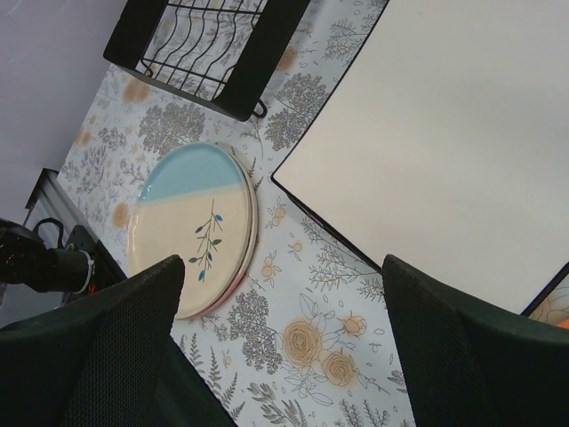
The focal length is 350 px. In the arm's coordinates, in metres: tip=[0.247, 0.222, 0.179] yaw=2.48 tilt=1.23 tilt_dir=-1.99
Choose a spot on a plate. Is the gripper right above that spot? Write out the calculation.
Plate: pixel (192, 213)
Where the gripper would land: (397, 289)
Gap right in the image ~ -0.224 m
Gap up in the image ~ 0.096 m
Image right, in the arm's axes = (cos(yaw), sin(yaw)) = (cos(2.48), sin(2.48)) = (-0.789, 0.614)
Image up, in the arm's axes = (-sin(yaw), cos(yaw)) = (-0.614, -0.789)
Move = gap right * image right + gap up * image up = -0.224 * (-0.789, 0.614) + 0.096 * (-0.614, -0.789) = (0.118, -0.213) m
Goal = tip + move = (0.247, 0.222) + (0.118, -0.213) = (0.365, 0.009) m
Length of the move = sqrt(0.118**2 + (-0.213)**2) = 0.244 m
Lined up (within 0.02 m)? 0.244 >= 0.02, so no
